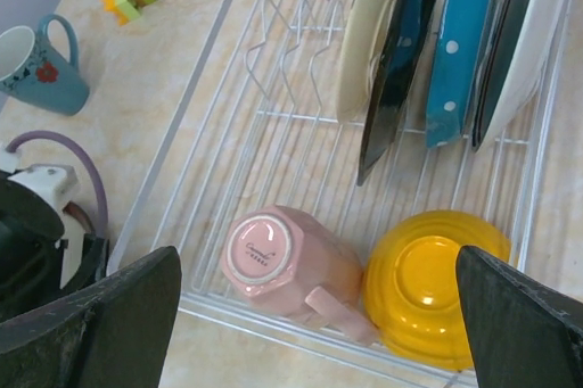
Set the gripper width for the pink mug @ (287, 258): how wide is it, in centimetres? 6.6cm
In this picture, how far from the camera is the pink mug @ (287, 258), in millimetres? 319mm
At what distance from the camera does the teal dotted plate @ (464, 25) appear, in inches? 11.6in
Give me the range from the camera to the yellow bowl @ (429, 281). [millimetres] 347mm
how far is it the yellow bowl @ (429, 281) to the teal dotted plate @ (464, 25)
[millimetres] 172mm
